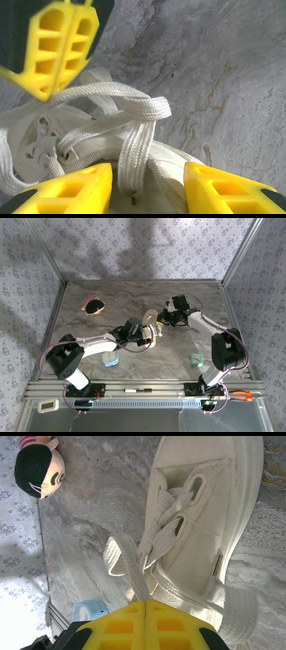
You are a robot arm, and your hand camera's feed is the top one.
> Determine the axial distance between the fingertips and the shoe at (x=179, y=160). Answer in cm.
2.3 centimetres
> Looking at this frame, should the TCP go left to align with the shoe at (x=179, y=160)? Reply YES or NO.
NO
